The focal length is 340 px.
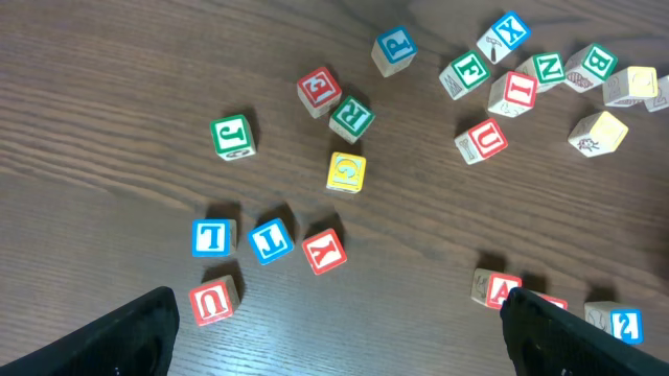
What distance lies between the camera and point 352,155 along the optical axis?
0.33m

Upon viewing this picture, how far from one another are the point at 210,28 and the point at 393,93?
0.621 feet

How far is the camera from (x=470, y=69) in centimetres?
31.1

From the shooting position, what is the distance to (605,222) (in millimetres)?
340

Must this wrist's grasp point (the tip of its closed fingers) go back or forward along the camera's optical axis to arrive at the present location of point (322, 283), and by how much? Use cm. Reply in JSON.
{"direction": "forward", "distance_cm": 21.8}

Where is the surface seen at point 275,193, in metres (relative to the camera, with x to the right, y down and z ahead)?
(-0.058, 0.005, 0.318)

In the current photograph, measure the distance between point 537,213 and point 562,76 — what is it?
13.3 centimetres

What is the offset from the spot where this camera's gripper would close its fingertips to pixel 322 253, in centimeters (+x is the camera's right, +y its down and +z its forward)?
(-1.1, 2.1, 19.1)

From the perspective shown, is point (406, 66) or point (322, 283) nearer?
point (322, 283)

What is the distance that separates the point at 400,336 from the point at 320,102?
0.741 ft

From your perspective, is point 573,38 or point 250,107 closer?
point 250,107

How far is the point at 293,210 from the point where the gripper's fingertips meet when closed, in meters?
0.23

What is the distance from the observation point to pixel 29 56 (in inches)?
12.31

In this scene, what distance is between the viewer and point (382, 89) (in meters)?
0.34

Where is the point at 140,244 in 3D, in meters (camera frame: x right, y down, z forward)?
(-0.177, 0.051, 0.304)

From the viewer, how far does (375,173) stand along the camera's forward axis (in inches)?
12.87

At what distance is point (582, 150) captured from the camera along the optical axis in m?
0.34

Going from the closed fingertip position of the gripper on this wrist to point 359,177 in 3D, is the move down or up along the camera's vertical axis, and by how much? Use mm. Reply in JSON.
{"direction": "up", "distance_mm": 43}

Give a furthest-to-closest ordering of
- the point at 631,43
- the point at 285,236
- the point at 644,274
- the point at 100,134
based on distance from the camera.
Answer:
the point at 631,43, the point at 644,274, the point at 100,134, the point at 285,236

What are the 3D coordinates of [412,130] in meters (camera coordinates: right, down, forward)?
(0.074, -0.057, 0.334)

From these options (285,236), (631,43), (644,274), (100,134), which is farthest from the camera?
(631,43)

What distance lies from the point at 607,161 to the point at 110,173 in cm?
48.9

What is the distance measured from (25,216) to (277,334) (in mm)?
248

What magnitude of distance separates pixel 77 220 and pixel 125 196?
46mm

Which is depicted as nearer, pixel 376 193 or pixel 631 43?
pixel 376 193

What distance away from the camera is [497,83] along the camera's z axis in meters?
0.33

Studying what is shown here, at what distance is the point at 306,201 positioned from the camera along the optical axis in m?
0.32
